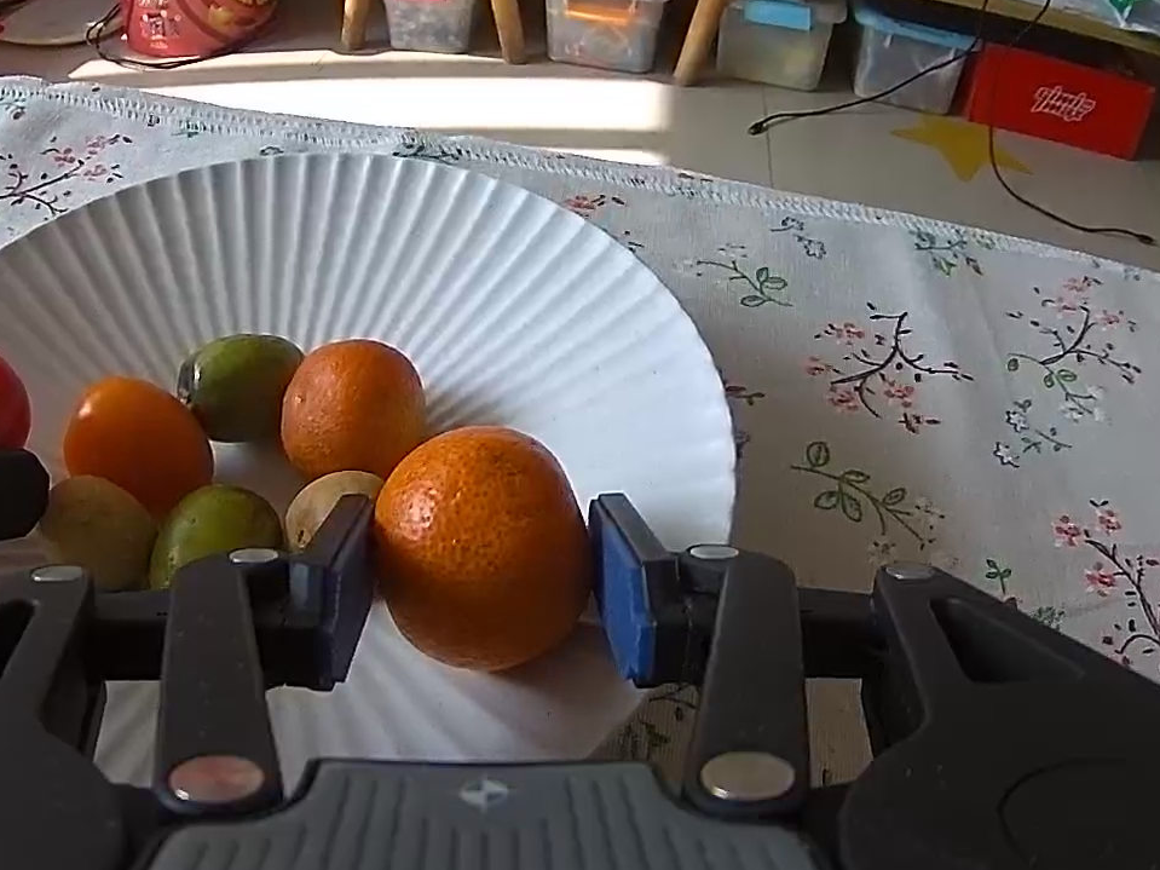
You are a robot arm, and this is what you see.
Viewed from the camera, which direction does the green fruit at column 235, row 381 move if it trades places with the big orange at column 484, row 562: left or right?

right

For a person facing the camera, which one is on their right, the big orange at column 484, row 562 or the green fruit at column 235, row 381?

the green fruit

